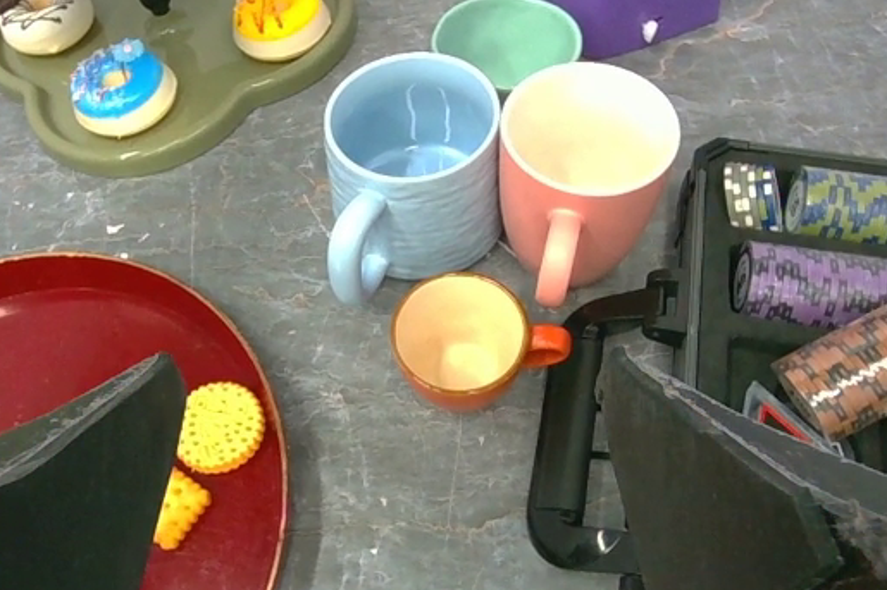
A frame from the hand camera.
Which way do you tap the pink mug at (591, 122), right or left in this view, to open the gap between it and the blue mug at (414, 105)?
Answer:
right
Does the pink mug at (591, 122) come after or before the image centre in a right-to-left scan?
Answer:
before
